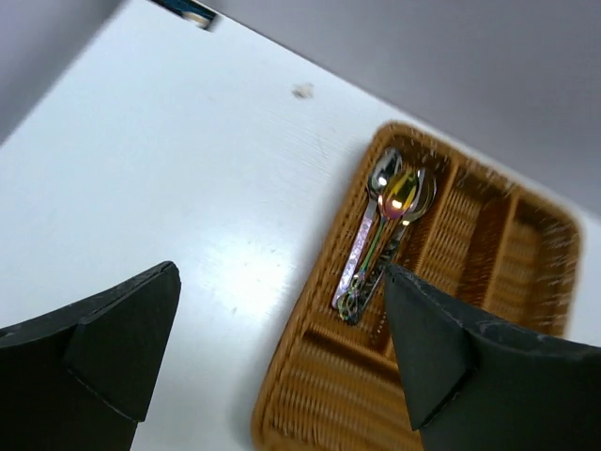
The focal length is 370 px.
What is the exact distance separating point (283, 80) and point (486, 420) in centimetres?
49.7

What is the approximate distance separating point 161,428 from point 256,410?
0.369 feet

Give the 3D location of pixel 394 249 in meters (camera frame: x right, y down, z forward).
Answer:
(0.123, 0.025, 0.446)

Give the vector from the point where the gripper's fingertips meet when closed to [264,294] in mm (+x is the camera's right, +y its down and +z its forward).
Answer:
(-28, 58, 274)

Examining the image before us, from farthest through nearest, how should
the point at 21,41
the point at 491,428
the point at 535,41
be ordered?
the point at 21,41 > the point at 535,41 > the point at 491,428

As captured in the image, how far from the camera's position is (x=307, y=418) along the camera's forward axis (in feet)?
1.276

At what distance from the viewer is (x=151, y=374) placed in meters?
0.122

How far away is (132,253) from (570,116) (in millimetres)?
521

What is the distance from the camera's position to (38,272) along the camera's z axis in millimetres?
387

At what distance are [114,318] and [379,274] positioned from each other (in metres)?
0.382

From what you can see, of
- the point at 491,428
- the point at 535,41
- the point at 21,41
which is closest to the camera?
the point at 491,428

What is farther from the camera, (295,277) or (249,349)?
(295,277)

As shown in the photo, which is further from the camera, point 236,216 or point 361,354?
point 236,216

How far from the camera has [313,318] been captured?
41.9cm

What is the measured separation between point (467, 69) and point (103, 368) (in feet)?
1.544

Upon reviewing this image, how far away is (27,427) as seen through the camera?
0.070 metres

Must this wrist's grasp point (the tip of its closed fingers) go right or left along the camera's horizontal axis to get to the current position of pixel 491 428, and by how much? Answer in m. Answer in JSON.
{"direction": "right", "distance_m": 0.044}

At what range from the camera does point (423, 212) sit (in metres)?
0.448

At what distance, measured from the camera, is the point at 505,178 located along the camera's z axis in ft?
1.498

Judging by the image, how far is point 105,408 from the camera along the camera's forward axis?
93 mm

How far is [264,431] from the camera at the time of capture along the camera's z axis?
0.329 m

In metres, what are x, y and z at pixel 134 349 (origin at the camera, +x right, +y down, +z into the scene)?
(-0.047, 0.036, 0.109)

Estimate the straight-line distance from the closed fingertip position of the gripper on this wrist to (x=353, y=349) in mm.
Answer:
251

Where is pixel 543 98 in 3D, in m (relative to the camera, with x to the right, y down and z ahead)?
(0.284, -0.149, 0.414)

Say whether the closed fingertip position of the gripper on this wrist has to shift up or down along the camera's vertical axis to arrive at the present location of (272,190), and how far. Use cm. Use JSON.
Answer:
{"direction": "up", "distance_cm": 6.5}

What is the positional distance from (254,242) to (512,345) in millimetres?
379
